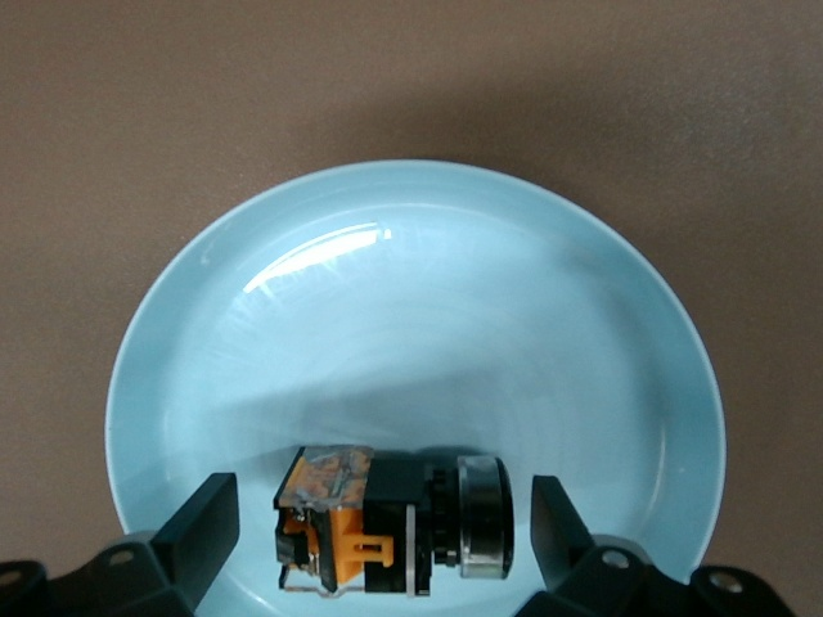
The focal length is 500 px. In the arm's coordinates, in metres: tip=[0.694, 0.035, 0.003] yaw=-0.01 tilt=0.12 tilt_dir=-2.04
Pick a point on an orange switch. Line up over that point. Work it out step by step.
Orange switch: pixel (386, 521)
Going straight down, the gripper lands at: (384, 502)
Gap right in the image ~ 0.004 m
Gap up in the image ~ 0.011 m, ignoring height (the point only appears below the landing spot because of the viewpoint)
Image right, in the arm's axes = (cos(yaw), sin(yaw)) = (cos(-0.01), sin(-0.01)) = (1.000, -0.010)
Image up, in the arm's axes = (-sin(yaw), cos(yaw)) = (0.010, 1.000)
Move = gap right * image right + gap up * image up = 0.004 * (1.000, -0.010) + 0.011 * (0.010, 1.000) = (0.004, 0.011) m
Goal = tip + move = (0.694, 0.035) + (0.004, 0.011) = (0.698, 0.046) m
Length of the move = sqrt(0.004**2 + 0.011**2) = 0.012 m
Lined up already (within 0.02 m)? 0.012 < 0.02, so yes
